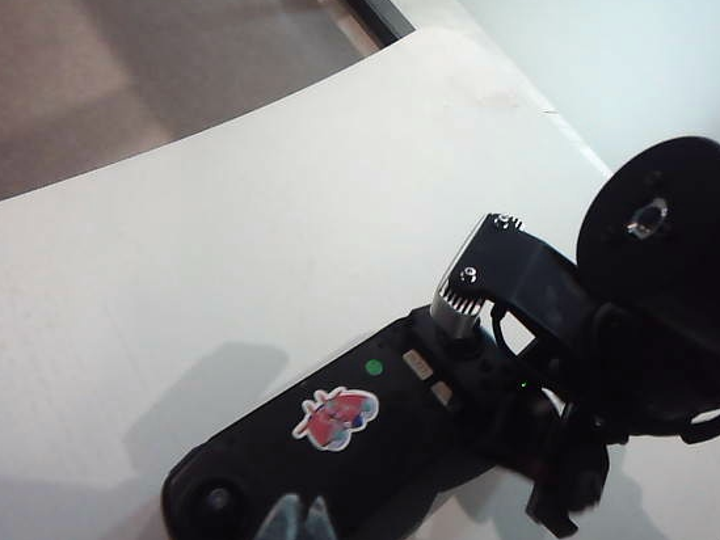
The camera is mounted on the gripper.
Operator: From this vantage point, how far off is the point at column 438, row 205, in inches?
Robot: Depth: 18.3 in.
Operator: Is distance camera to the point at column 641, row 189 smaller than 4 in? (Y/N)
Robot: N
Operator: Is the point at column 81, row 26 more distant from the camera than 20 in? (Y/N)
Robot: Y
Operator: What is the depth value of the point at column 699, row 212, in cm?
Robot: 18.4 cm from the camera.
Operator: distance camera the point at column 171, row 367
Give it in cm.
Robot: 33.6 cm, roughly.
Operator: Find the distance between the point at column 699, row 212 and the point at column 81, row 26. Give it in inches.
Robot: About 60.6 in.
